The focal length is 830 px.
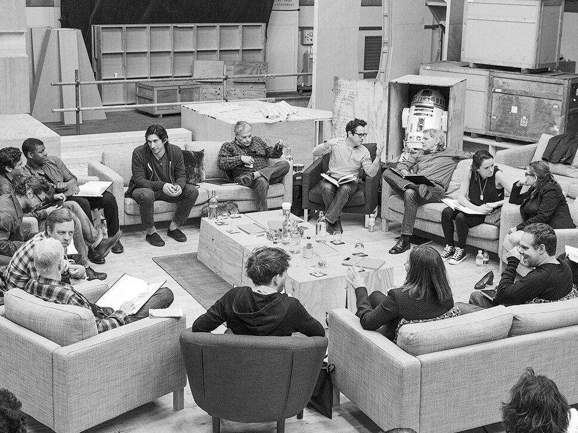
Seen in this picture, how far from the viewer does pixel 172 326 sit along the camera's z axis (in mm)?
4314

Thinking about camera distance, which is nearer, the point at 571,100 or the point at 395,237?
the point at 395,237

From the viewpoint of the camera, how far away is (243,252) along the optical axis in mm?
6196

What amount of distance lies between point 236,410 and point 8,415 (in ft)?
5.88

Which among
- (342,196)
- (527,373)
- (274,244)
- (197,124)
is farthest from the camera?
(197,124)

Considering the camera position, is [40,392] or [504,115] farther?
[504,115]

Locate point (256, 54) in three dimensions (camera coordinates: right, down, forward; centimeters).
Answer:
(-56, -284, 1458)

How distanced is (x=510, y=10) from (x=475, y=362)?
24.8ft

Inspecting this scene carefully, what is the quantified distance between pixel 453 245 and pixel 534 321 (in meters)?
3.00

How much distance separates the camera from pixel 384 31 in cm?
1129

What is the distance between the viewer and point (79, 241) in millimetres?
6529

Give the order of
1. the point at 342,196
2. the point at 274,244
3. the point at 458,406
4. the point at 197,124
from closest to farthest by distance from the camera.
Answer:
1. the point at 458,406
2. the point at 274,244
3. the point at 342,196
4. the point at 197,124

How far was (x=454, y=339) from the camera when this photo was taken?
399 centimetres

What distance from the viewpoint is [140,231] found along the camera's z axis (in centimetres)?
792

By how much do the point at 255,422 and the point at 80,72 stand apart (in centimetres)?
873

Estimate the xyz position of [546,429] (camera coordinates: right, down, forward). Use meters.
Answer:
(0.86, 0.71, 2.76)

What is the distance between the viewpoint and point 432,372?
392cm

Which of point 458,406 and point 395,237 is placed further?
point 395,237

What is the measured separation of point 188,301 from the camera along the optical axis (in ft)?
20.2

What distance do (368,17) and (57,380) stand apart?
12253 millimetres

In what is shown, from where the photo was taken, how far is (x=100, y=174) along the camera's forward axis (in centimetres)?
757

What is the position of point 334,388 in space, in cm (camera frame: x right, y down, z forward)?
(25, 93, 451)

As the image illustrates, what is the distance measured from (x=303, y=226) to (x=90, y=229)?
1.73 meters
